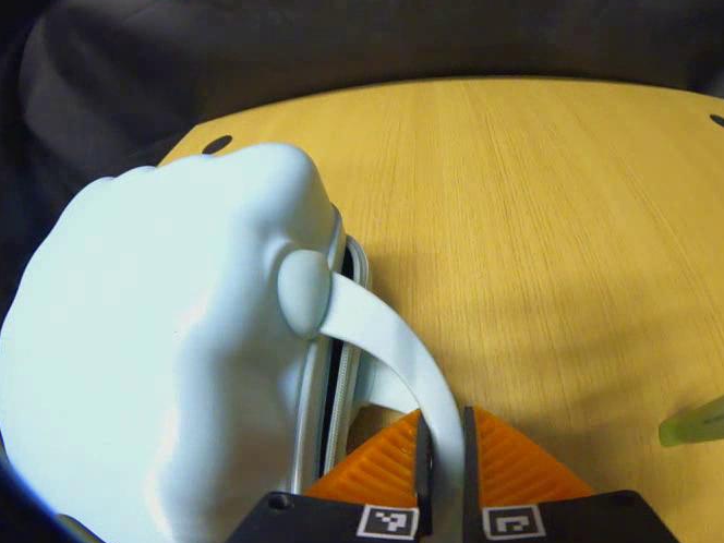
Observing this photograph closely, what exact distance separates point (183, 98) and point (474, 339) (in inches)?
24.91

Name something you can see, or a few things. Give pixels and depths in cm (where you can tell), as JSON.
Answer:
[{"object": "lumpy pale blue suitcase", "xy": [157, 338]}, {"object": "yellow wood-grain table", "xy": [559, 230], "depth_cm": 22.0}]

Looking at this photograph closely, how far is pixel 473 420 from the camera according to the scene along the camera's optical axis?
118 millimetres

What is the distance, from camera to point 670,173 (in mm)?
226

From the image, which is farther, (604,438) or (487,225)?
(487,225)

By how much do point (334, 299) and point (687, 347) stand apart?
0.698 ft

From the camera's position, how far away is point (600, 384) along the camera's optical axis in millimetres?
151

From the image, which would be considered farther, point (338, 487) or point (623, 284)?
point (623, 284)

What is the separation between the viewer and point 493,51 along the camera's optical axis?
1.255 ft

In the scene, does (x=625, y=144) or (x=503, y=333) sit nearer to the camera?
(x=503, y=333)

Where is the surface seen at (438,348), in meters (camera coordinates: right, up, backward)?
(0.043, -0.051, -0.194)

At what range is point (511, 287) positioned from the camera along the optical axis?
204 mm

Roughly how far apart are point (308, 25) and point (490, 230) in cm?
42.4

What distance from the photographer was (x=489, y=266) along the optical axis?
21.8cm

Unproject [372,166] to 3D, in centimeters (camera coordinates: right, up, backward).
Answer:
(0.6, 11.2, -31.6)

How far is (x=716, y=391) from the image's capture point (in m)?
0.115

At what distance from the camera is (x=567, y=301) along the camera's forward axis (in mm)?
187

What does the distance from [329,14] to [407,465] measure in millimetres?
537
